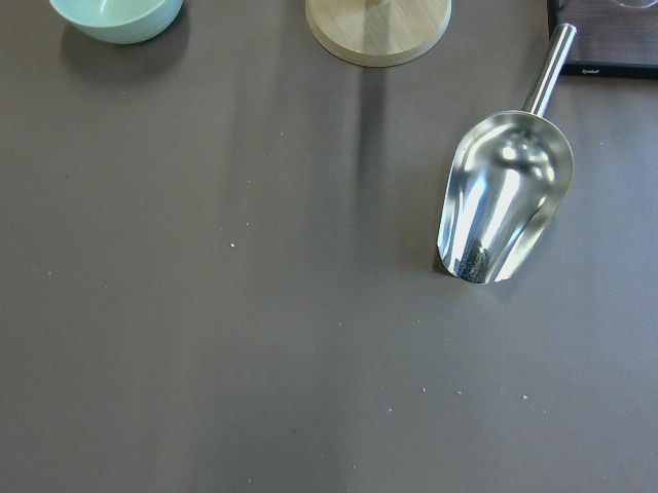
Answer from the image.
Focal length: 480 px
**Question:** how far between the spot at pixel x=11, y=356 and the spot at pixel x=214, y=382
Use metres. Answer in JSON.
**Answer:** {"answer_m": 0.178}

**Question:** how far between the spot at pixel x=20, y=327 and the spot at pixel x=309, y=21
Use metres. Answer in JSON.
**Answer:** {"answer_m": 0.397}

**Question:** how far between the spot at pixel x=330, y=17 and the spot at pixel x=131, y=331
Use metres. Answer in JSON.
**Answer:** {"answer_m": 0.354}

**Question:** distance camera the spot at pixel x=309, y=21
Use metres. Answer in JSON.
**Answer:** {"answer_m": 0.485}

